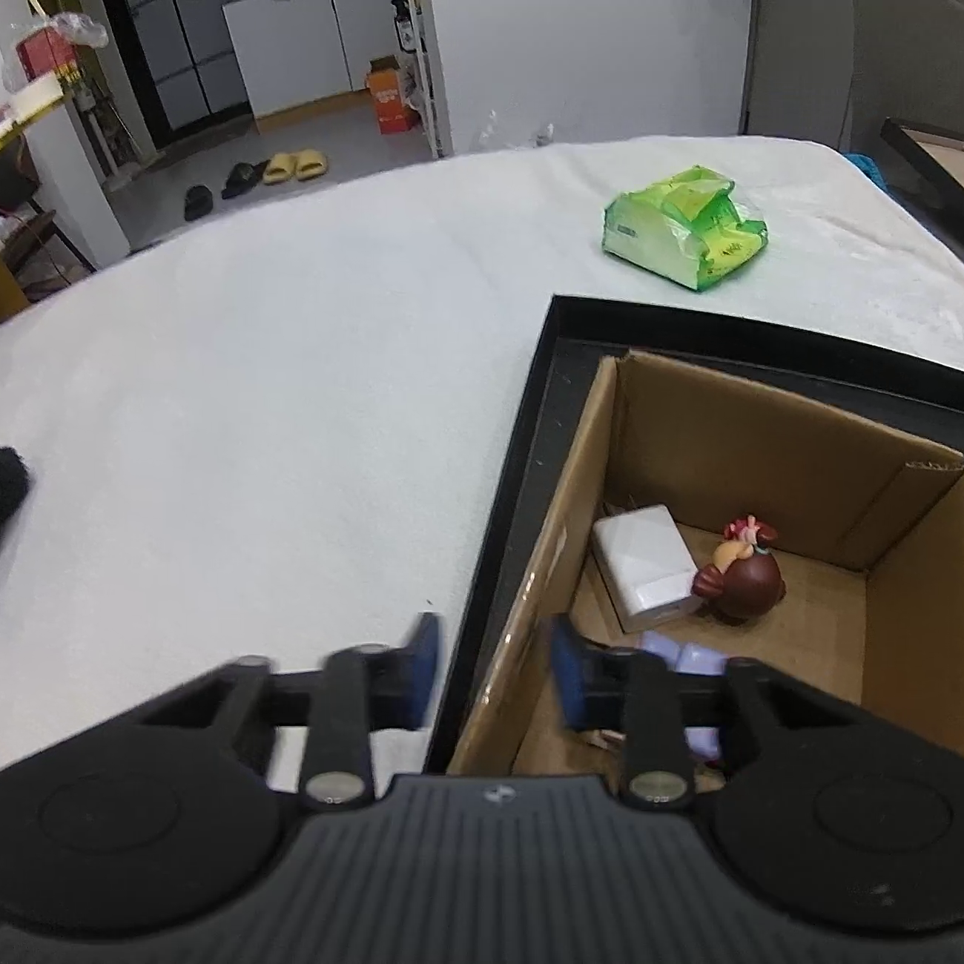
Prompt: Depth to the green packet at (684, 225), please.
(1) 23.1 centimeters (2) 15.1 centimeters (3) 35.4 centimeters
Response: 3

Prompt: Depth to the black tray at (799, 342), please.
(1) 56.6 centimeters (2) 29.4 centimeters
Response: 2

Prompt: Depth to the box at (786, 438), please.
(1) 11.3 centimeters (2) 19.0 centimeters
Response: 2

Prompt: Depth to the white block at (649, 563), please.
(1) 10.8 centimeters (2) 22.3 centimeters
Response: 2

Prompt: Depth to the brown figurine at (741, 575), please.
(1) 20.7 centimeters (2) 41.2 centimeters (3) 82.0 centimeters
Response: 1

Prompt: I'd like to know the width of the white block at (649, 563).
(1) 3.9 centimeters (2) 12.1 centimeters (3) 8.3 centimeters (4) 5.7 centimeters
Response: 1

